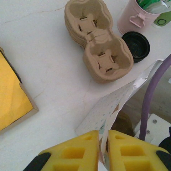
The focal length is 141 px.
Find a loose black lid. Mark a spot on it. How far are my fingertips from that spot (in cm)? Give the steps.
Where the fingertips would meet: at (103, 137), depth ≈ 9.4 cm
Loose black lid: at (136, 44), depth ≈ 42.0 cm
Ahead = object depth - fingertip depth = 42.0 - 9.4 = 32.6 cm
Right of the fingertips ≈ 10.6 cm
Down from the fingertips ≈ -15.8 cm
Distance = √(ahead² + right² + down²) = √(32.6² + 10.6² + (-15.8)²) = 37.7 cm
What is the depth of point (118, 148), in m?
0.067
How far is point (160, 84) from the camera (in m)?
0.192
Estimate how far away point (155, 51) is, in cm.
46.8
